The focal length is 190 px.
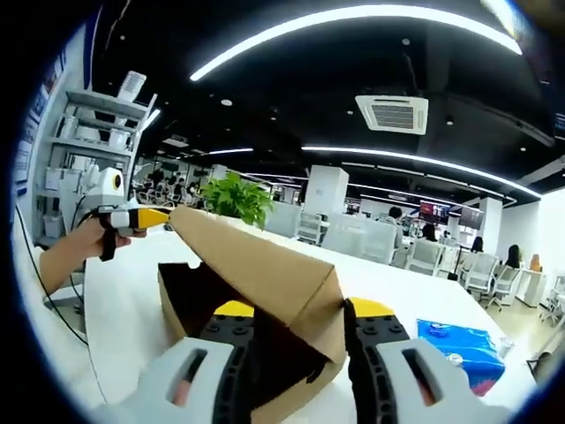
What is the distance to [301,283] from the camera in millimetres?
89

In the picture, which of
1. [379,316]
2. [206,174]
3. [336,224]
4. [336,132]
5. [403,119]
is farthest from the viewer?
[206,174]

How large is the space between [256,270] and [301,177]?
17.009ft

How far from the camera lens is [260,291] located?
86mm

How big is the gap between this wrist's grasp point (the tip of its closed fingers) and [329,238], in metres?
1.129

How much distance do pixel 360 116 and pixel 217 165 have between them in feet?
14.184

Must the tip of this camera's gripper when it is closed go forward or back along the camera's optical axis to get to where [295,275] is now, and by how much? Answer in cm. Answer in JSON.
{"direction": "back", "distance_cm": 3.4}

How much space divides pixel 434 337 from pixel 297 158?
523.6cm

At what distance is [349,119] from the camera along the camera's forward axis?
2849 millimetres

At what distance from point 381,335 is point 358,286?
59.7 cm

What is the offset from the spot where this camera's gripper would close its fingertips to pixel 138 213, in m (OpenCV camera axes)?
(-0.231, -0.058, 0.059)

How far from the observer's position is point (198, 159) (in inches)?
199.35

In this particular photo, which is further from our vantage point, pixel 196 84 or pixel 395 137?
pixel 395 137

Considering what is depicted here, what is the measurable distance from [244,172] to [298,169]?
1.659 metres

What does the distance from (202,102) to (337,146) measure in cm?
308.5

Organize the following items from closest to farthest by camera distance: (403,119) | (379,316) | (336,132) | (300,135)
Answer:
(379,316) → (403,119) → (336,132) → (300,135)

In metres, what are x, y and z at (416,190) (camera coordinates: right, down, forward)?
(3.480, -0.720, 4.622)

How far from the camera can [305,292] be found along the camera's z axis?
0.274 feet

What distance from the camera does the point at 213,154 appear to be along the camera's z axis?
16.625 feet

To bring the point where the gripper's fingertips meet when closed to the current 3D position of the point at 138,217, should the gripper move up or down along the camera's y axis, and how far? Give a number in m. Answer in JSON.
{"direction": "up", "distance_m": 0.051}

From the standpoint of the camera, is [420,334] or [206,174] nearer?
[420,334]

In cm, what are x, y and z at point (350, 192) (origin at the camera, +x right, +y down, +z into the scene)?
(153.2, -65.2, 515.3)

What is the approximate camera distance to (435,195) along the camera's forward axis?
4402 millimetres

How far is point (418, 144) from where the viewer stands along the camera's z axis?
2.850 meters

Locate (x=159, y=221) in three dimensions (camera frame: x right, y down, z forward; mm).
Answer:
(-191, 9, 205)

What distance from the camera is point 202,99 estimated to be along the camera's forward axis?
2705 millimetres

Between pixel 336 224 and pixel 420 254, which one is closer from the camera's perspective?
pixel 336 224
